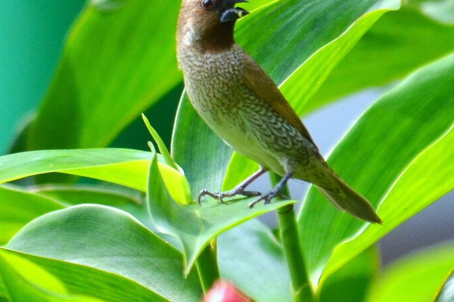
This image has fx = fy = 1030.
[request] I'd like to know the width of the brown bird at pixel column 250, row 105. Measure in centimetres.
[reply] That'd be about 4.3 cm.
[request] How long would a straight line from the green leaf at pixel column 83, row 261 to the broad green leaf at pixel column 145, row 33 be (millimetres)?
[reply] Roughly 180 mm.
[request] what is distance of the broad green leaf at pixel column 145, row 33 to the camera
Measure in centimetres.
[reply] Its depth is about 48.2 cm.
